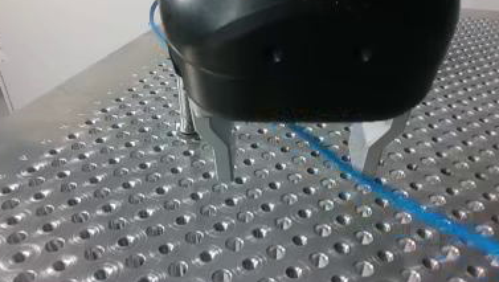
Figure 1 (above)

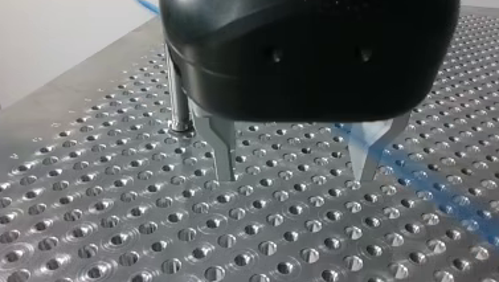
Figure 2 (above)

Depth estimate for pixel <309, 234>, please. The camera is 198mm from pixel <309, 234>.
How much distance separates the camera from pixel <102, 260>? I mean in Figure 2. 183mm.
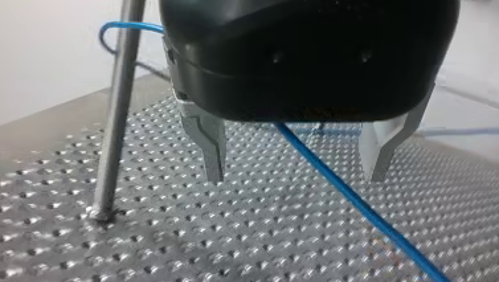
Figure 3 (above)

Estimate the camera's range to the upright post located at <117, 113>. Close to 239mm.
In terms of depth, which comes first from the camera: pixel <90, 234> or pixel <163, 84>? Going with pixel <90, 234>.
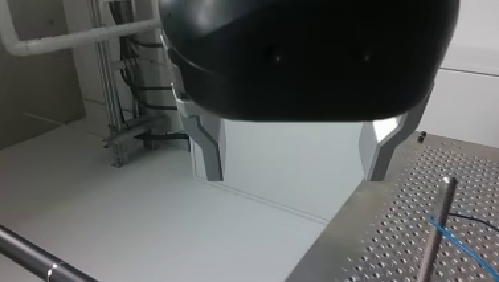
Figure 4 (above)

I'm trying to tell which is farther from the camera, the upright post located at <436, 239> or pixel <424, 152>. Pixel <424, 152> is further.
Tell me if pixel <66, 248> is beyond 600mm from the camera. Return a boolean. True
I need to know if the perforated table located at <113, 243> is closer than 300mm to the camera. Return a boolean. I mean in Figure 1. True
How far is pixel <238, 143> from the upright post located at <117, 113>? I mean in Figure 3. ~209mm
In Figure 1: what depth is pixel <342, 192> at Around 226mm.
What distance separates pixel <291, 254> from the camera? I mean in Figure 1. That's 185mm.
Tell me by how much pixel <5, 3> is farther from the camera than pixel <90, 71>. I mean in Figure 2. 969mm, approximately.
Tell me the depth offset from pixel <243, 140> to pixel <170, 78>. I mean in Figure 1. The gap is 89mm.
